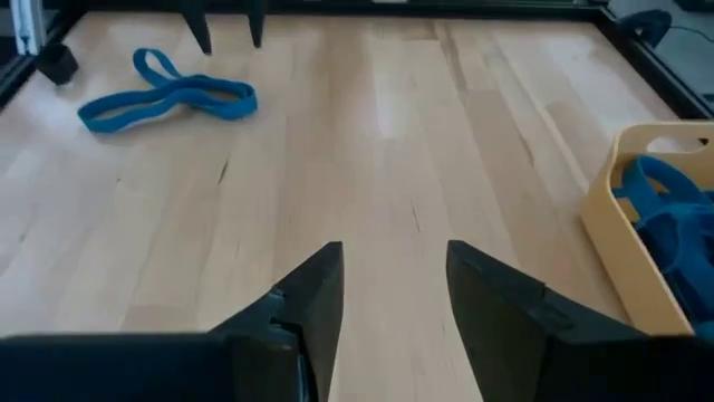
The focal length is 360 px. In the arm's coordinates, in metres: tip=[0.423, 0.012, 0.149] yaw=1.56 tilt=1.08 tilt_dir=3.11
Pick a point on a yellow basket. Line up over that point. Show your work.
Yellow basket: at (654, 223)
Going straight down, the gripper lands at: (363, 388)
Gap right in the picture ≈ 0.197 m
Gap up in the picture ≈ 0.092 m
Picture right, in the arm's axes = (cos(yaw), sin(yaw)) = (cos(1.56), sin(1.56)) = (0.011, 1.000)
Picture up, in the arm's axes = (-sin(yaw), cos(yaw)) = (-1.000, 0.011)
Move = gap right · picture right + gap up · picture up = 0.197 · (0.011, 1.000) + 0.092 · (-1.000, 0.011) = (-0.090, 0.198) m
New position = tip + move = (0.423, 0.012) + (-0.090, 0.198) = (0.333, 0.210) m
Length of the move = √((-0.090)² + 0.198²) = 0.217 m
Already lined up (within 0.02 m)? 0.217 ≥ 0.02, so no
